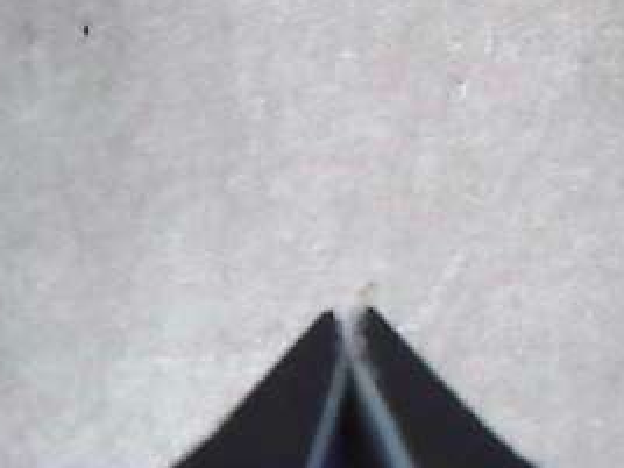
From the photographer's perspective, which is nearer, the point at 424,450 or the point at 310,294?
the point at 424,450

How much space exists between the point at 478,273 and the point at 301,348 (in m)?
0.212

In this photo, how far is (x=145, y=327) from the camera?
0.369 m

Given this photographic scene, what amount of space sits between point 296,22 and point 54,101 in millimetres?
100

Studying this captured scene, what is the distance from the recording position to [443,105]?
1.089ft

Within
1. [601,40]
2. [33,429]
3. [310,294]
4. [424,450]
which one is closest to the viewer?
[424,450]

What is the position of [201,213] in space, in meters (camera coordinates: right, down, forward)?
(-0.038, -0.007, 0.364)

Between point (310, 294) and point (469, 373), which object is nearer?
point (469, 373)

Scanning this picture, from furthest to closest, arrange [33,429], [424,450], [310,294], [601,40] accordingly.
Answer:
[33,429]
[310,294]
[601,40]
[424,450]

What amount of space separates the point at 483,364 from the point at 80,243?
0.152 m

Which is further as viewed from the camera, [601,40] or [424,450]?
[601,40]

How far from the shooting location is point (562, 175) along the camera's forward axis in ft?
1.035

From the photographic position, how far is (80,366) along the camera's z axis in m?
0.378

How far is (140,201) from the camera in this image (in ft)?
1.227

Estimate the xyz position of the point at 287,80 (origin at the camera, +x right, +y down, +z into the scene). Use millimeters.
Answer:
(-8, -52, 355)

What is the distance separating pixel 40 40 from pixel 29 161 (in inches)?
1.82

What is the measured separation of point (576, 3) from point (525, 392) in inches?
4.71

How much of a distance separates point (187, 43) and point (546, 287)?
0.501 ft

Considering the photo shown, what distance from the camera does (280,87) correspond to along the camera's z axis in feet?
1.167

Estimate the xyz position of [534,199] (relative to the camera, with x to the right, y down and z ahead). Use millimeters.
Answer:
(68, -11, 319)

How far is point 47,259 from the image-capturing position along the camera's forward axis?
1.271 ft

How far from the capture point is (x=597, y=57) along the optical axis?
0.313 meters

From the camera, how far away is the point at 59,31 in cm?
39.4
